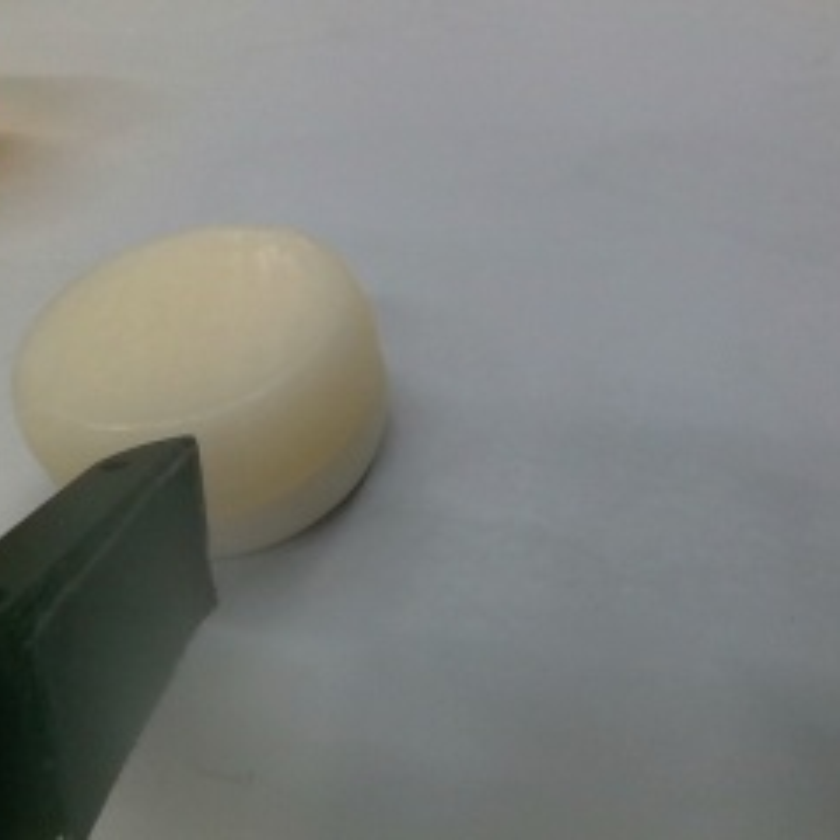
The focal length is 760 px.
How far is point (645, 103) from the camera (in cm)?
25.3
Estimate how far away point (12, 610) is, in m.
0.061
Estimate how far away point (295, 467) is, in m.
0.131
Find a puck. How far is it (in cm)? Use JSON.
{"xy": [204, 383], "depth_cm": 12.9}
